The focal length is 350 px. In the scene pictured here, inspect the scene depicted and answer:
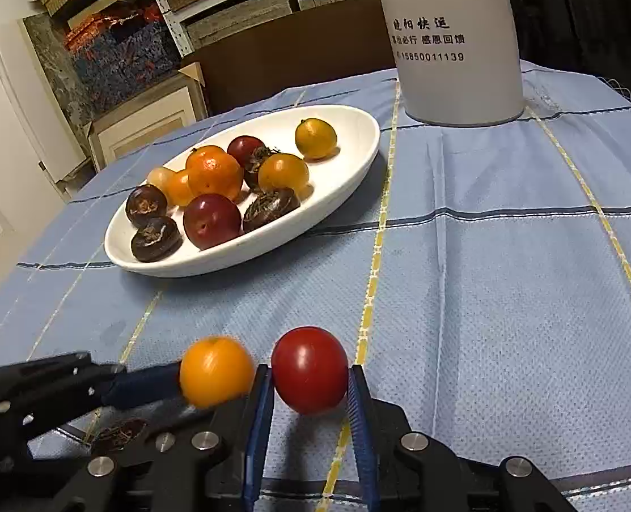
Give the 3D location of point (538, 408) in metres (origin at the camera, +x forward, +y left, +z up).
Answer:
(0.110, -0.091, -0.059)

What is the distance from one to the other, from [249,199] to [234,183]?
21 mm

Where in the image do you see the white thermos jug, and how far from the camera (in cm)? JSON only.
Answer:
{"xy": [450, 15], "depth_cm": 24.0}

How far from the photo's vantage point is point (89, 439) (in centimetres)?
15.8

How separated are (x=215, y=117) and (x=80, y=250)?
0.368 metres

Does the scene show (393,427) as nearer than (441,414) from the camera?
Yes

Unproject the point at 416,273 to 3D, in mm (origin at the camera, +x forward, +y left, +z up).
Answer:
(186, -55, -9)

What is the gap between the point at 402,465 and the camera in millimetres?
70

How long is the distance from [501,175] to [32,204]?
5.094 feet

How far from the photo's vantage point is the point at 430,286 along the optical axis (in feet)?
0.577

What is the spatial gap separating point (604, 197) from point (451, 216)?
0.120m

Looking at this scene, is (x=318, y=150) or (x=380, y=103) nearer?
(x=318, y=150)

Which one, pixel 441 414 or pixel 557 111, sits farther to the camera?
pixel 557 111

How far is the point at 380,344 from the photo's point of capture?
16.0 centimetres

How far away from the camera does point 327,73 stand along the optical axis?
1029 mm

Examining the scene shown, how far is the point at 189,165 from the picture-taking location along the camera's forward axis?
321 mm

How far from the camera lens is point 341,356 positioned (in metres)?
0.117

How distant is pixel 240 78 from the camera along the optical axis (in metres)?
1.079
